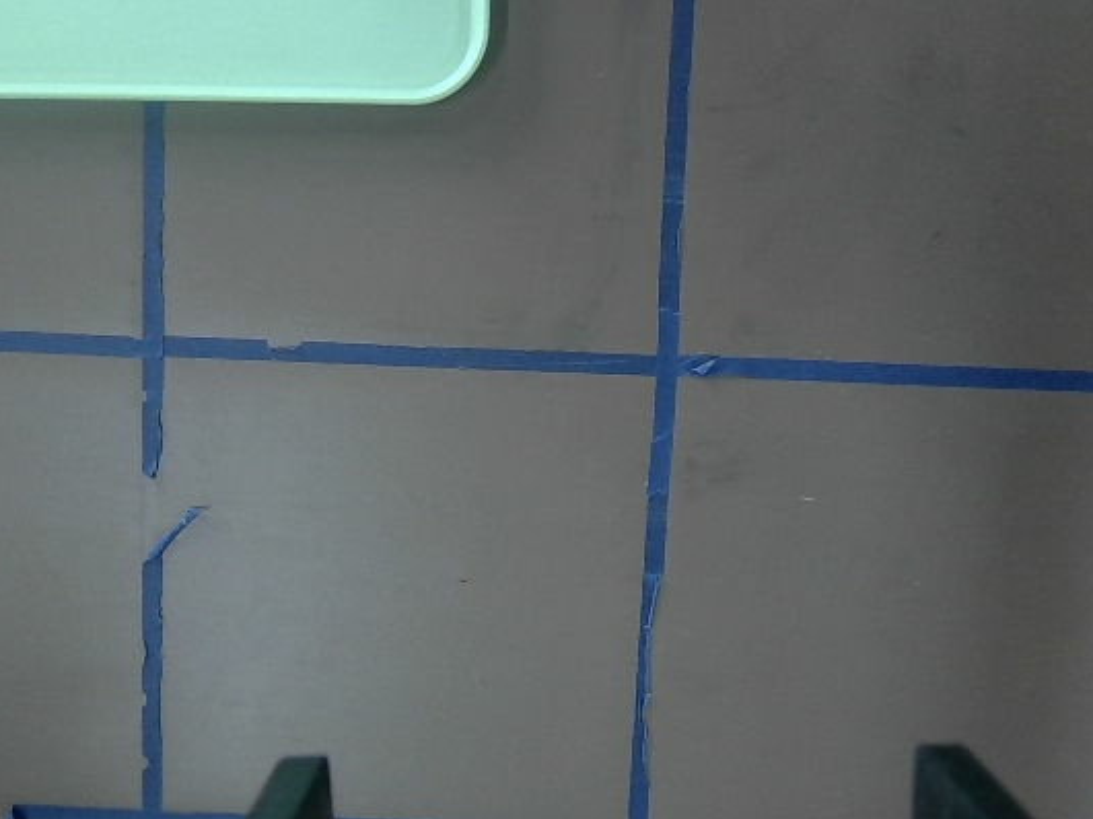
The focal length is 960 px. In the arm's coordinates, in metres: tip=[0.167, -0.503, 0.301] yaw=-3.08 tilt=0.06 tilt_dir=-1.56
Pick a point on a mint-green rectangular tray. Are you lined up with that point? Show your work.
Mint-green rectangular tray: at (126, 15)
Going straight down, the gripper lands at: (574, 522)
Offset right in the picture: about -0.201 m
Offset up in the picture: about 0.239 m
Picture right, in the arm's axes = (cos(yaw), sin(yaw)) = (cos(-3.08), sin(-3.08)) = (-0.998, -0.062)
Picture up, in the arm's axes = (-sin(yaw), cos(yaw)) = (0.062, -0.998)
Move = offset right * picture right + offset up * picture up = -0.201 * (-0.998, -0.062) + 0.239 * (0.062, -0.998) = (0.215, -0.226) m
New position = tip + move = (0.167, -0.503) + (0.215, -0.226) = (0.382, -0.729) m
Length of the move = sqrt(0.215^2 + (-0.226)^2) = 0.312 m
Lined up (within 0.02 m)? 0.312 >= 0.02, so no
